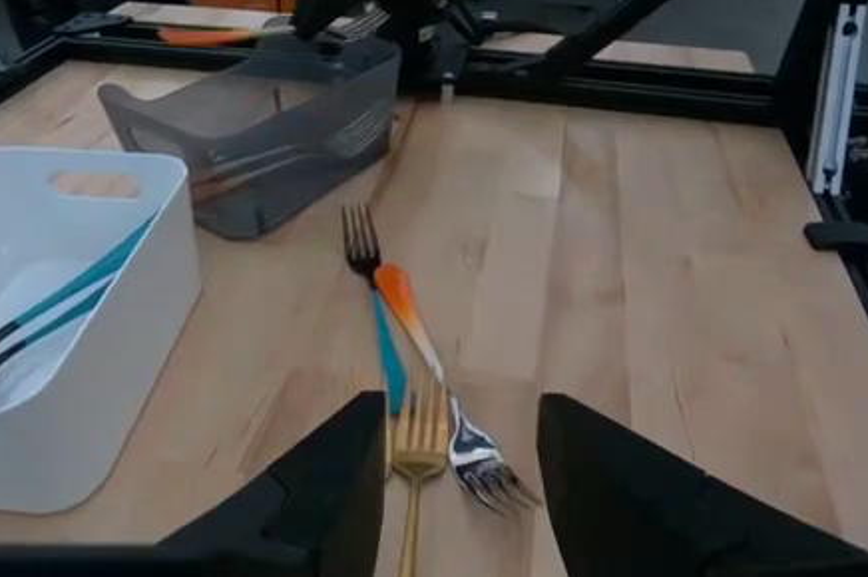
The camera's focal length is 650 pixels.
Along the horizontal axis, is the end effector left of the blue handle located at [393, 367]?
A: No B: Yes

A

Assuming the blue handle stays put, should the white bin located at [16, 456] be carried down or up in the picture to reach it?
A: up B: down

A

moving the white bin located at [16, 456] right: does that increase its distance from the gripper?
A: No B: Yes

A

